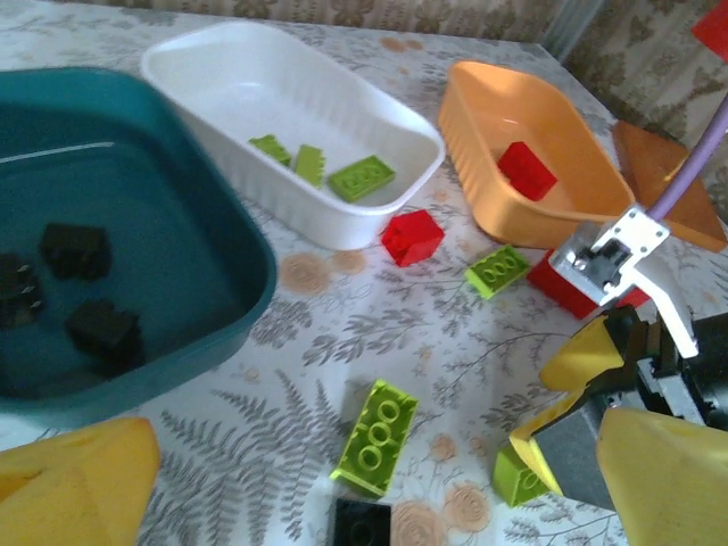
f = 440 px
**In top-left-origin pixel coordinates, would checking whether the y of the red lego at <413, 236> is below the y of the green brick at <378, 438> numerically return true? Format: JSON**
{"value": "yes"}

**In a nearest-first ordering of the green brick at <378, 438> and the small lime brick at <360, 179> by distance from the camera, would placing the small lime brick at <360, 179> second be wrong or correct? Format: JSON**
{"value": "correct"}

**If you scatter-plot the objects' pixel coordinates on matplotlib's default y-up axes without inverting them, which of the green brick at <378, 438> or the small lime brick at <360, 179> is plotted higher? Format: JSON**
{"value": "the green brick"}

